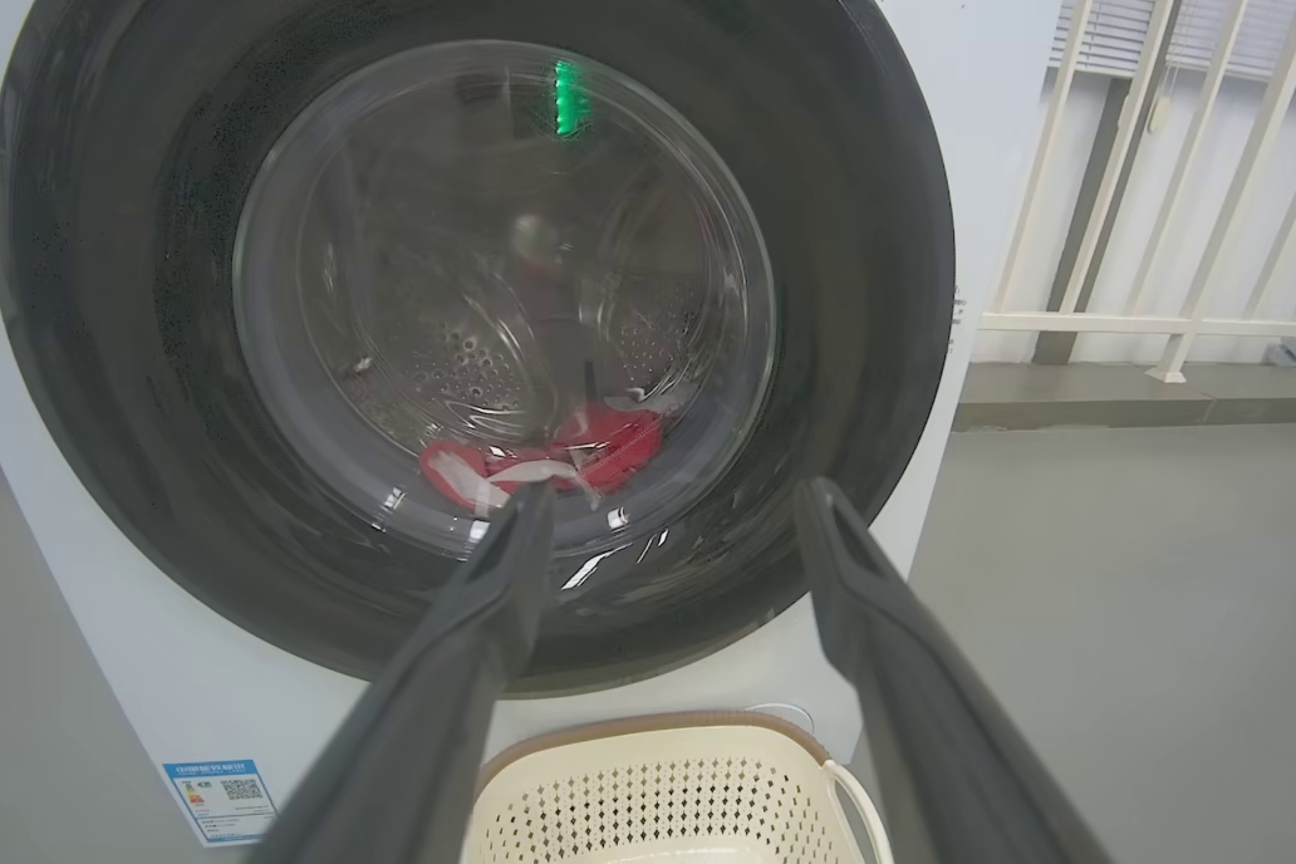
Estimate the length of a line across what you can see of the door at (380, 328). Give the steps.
Physical size ≈ 46.7 cm
Edge pixels: (6, 328), (950, 328)
Apparent size = 950 - 6 = 944 px
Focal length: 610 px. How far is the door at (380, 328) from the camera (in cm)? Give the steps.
Depth = focal length · physical size / apparent size = 610 · 46.7 / 944 = 30.2 cm
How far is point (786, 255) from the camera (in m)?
0.34
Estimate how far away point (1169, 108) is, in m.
1.35
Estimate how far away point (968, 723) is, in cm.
6.0
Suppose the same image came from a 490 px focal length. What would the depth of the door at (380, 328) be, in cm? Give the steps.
Depth = focal length · physical size / apparent size = 490 · 46.7 / 944 = 24.2 cm
